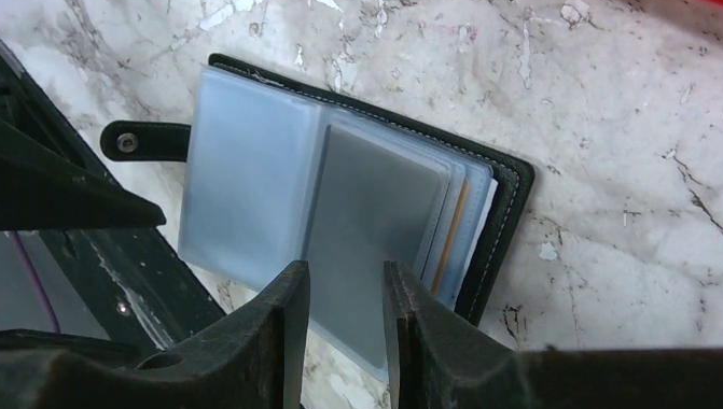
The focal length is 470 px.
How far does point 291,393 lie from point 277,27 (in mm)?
154

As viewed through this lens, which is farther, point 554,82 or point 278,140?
point 278,140

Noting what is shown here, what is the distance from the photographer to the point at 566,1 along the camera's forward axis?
0.135 m

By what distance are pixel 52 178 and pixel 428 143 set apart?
13.8cm

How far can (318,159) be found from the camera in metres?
0.186

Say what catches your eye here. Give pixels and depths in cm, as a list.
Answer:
- dark grey card (381,198): 16.9 cm
- tabletop (609,112): 13.3 cm

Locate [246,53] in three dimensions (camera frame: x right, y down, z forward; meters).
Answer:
(-0.053, -0.070, 0.217)

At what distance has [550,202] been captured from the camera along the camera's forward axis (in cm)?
14.8

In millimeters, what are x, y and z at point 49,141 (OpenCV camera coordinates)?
(-229, -46, 344)

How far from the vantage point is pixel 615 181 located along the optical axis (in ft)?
0.444

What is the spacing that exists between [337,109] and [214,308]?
15.4 centimetres

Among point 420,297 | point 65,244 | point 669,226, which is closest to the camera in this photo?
point 420,297

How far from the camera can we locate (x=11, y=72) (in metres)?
0.376

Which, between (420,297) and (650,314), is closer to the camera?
(420,297)

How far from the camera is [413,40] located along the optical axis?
6.53 inches

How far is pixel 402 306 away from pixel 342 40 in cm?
12.0

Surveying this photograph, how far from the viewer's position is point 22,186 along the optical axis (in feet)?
0.570

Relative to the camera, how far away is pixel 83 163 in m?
0.338
